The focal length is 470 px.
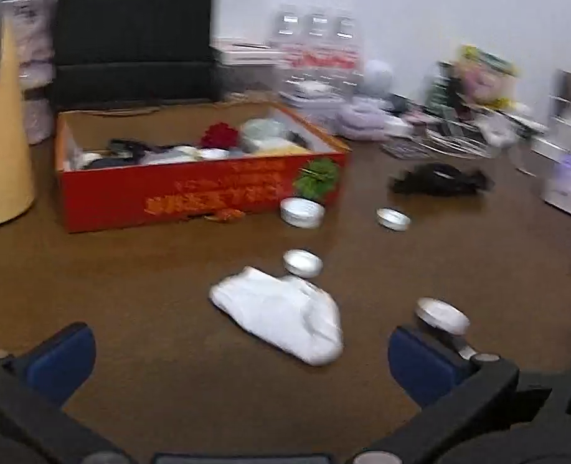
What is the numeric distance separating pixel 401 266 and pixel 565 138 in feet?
2.250

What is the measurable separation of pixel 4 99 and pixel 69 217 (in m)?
0.142

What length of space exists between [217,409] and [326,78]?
0.708 m

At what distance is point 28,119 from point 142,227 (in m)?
0.343

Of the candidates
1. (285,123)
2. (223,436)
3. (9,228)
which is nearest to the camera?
(223,436)

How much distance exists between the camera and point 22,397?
0.239 ft

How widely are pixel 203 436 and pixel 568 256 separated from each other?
500mm

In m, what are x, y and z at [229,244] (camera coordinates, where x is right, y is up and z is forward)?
(-0.056, -0.013, 0.464)

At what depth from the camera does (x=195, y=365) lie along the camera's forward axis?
1.049ft

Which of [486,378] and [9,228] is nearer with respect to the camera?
[486,378]

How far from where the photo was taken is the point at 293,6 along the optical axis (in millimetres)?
804

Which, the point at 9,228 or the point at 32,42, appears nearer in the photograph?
the point at 9,228

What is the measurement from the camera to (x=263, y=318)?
1.170 ft

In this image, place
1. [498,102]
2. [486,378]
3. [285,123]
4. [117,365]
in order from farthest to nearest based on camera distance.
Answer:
[498,102], [285,123], [117,365], [486,378]

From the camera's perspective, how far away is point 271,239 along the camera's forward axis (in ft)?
1.583

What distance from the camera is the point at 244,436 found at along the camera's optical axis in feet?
0.894

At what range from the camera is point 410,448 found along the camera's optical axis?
0.066 metres

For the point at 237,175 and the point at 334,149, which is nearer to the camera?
the point at 237,175

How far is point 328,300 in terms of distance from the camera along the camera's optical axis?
0.385m

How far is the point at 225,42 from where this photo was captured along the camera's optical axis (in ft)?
2.462

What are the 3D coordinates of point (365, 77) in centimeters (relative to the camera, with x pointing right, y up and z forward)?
(16.2, 30.4, 87.9)

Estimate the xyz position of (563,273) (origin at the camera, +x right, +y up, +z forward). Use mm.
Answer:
(338, -52, 488)

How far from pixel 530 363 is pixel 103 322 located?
35.8 centimetres
